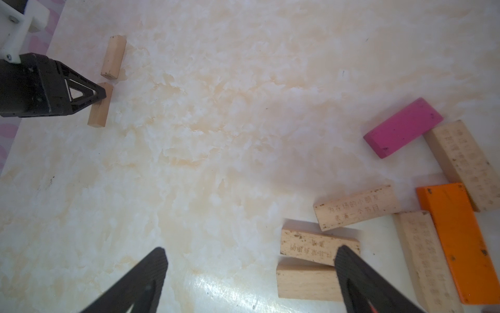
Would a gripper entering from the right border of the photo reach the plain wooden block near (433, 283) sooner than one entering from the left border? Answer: yes
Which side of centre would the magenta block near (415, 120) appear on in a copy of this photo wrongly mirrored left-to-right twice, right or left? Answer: right
